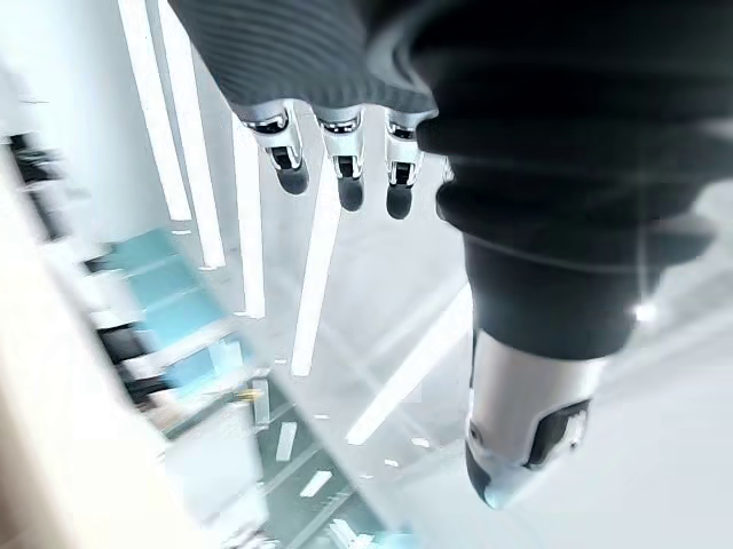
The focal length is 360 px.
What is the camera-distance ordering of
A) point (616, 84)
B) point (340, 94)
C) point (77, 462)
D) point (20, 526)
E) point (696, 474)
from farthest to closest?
1. point (696, 474)
2. point (77, 462)
3. point (20, 526)
4. point (340, 94)
5. point (616, 84)

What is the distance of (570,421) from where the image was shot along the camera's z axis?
101 mm

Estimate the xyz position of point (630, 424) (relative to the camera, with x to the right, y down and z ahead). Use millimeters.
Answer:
(1308, 670, 1855)

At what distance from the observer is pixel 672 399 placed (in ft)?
5.386

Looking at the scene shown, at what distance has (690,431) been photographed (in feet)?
5.403

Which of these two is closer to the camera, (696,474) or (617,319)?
(617,319)

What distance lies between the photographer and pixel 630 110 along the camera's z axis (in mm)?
48

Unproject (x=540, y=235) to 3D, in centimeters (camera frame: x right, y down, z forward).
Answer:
(2.7, -1.0, 6.0)

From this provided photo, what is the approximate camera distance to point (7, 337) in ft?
0.739

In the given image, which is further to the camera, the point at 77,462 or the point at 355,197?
the point at 77,462

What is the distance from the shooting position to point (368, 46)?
0.072m

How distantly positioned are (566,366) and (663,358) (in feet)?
6.498

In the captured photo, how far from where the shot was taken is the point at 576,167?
0.053 metres

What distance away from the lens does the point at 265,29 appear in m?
0.075

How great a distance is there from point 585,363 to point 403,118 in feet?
0.345

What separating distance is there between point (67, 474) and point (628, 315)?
27.6cm

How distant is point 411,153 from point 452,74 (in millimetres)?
103

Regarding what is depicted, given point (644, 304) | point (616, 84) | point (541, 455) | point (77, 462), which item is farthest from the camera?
point (77, 462)

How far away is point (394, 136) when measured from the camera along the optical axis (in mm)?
152

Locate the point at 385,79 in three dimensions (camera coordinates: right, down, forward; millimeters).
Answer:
(2, -48, 80)

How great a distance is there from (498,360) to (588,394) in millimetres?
25

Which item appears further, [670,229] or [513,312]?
[513,312]
